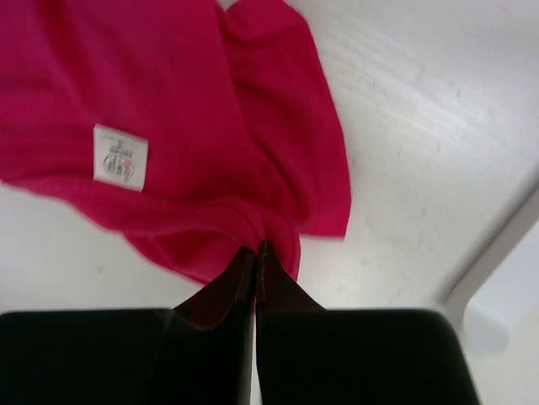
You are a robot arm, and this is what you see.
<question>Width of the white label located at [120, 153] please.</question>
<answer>Around 1.1 inches across.</answer>
